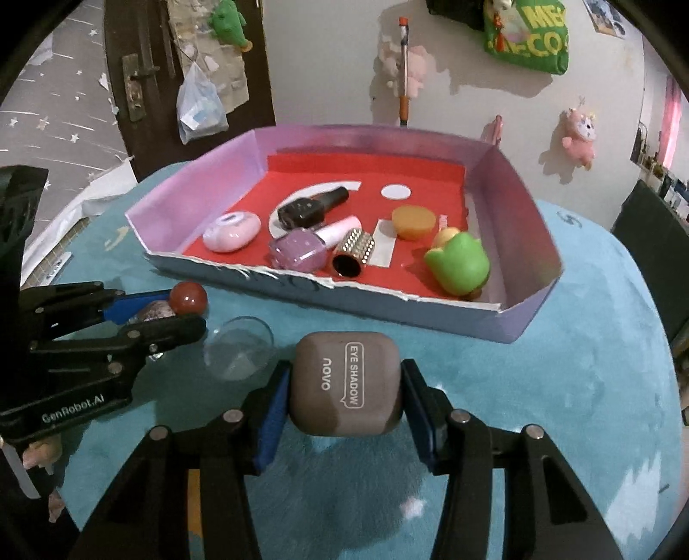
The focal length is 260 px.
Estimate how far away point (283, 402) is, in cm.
10.2
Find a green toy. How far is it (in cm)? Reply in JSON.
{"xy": [458, 266], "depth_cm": 15.6}
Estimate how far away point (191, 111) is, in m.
0.608
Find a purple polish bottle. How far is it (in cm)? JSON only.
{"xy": [299, 250], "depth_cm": 18.2}
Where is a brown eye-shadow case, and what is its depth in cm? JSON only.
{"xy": [347, 387], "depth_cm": 10.4}
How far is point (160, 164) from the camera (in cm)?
65.5
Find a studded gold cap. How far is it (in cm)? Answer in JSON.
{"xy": [355, 253], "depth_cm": 17.4}
